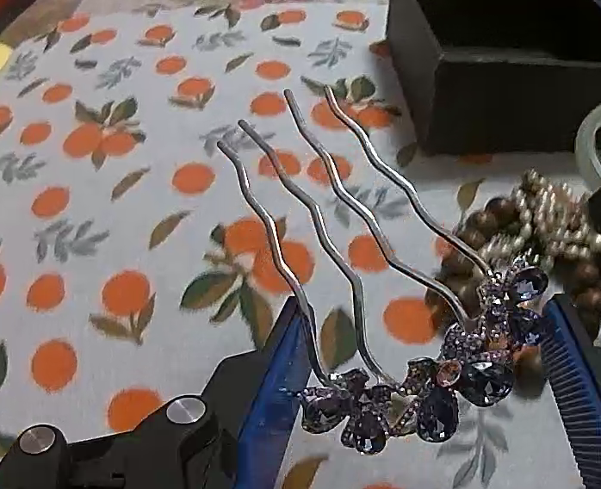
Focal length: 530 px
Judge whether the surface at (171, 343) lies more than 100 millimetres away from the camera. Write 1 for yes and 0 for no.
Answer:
1
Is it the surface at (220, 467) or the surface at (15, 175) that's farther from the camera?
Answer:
The surface at (15, 175).
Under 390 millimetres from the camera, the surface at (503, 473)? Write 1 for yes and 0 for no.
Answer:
1
